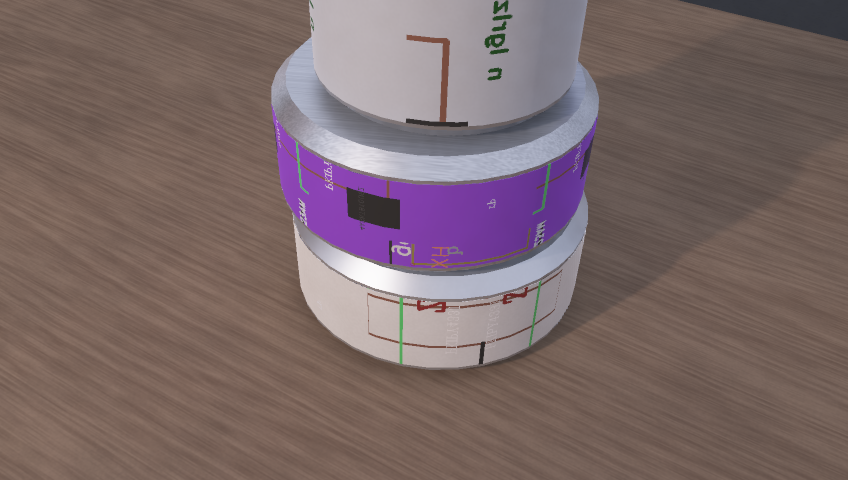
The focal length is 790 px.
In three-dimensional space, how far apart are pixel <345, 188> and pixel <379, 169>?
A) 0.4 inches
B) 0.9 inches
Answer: A
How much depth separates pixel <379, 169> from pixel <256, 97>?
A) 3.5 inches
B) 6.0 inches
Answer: B
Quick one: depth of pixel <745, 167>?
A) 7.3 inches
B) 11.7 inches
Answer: B
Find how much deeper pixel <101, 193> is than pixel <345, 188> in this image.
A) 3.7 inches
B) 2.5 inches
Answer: A
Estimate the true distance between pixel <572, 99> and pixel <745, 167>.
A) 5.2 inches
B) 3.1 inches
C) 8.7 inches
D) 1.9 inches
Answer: A
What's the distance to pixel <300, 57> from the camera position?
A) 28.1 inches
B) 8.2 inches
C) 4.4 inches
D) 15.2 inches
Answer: B
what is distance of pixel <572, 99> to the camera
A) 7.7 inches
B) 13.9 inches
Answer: A
